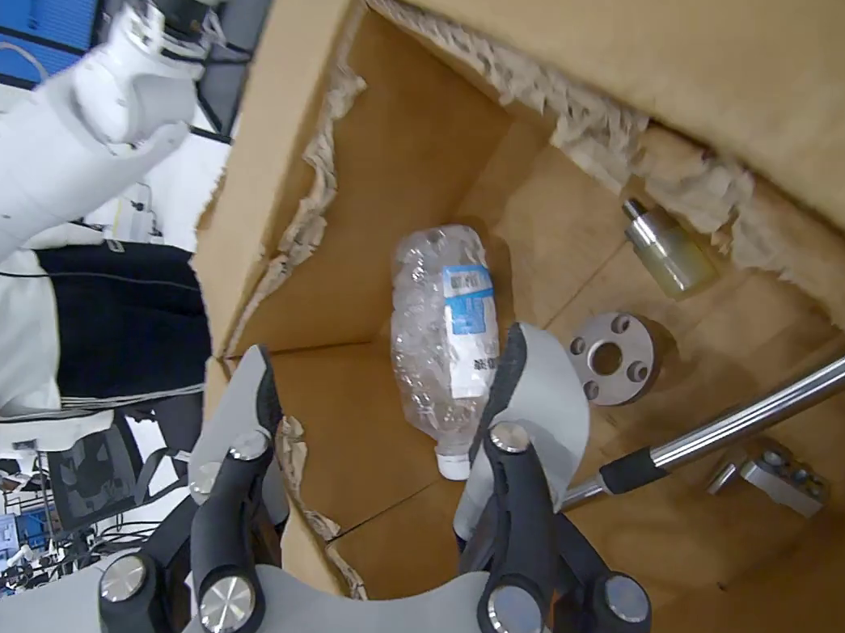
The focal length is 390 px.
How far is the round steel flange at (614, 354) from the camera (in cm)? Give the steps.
Real size: about 4.9 cm
Endpoints: (598, 315), (634, 400)
Size in the image = sqrt((634 - 598)^2 + (400 - 315)^2) = 92 px
Depth = focal length * real size / size in the image = 390 * 4.9 / 92 = 20.8 cm
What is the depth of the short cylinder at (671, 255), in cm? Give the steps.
Real size: about 6.4 cm
Endpoints: (626, 200), (700, 290)
Size in the image = sqrt((700 - 626)^2 + (290 - 200)^2) = 117 px
Depth = focal length * real size / size in the image = 390 * 6.4 / 117 = 21.3 cm
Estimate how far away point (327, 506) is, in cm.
22.7
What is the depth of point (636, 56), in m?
0.095
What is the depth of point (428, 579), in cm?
22.2
